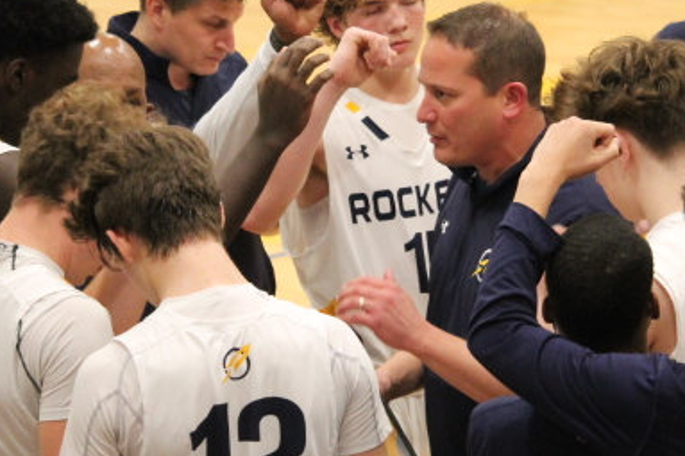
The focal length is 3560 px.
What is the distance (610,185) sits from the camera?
27.5 feet

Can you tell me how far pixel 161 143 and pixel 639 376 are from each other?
1334mm

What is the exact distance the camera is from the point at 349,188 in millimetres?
10620

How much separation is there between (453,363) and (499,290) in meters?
0.89

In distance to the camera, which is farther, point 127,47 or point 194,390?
point 127,47

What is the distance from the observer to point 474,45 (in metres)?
8.79

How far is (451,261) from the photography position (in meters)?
8.76

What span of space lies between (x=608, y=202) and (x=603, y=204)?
0.03m

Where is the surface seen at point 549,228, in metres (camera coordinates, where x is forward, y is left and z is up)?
(6.86, -0.40, 0.00)

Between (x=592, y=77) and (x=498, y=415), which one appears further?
(x=592, y=77)

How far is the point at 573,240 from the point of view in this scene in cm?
664

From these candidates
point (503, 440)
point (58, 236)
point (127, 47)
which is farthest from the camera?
point (127, 47)

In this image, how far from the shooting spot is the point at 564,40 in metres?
23.8

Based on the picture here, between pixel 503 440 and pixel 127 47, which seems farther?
pixel 127 47

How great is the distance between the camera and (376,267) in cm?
1064

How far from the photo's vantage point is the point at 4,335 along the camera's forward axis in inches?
299

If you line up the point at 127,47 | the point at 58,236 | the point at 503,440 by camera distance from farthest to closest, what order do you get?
the point at 127,47, the point at 58,236, the point at 503,440

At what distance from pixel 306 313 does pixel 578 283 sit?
772mm

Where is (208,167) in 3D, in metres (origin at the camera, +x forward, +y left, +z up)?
(7.21, 0.27, 0.12)

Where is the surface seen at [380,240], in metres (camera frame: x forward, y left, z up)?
(10.64, -0.11, -0.04)

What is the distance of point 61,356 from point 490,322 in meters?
1.18

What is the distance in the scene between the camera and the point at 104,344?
7644 mm

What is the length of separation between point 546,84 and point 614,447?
11.5 m
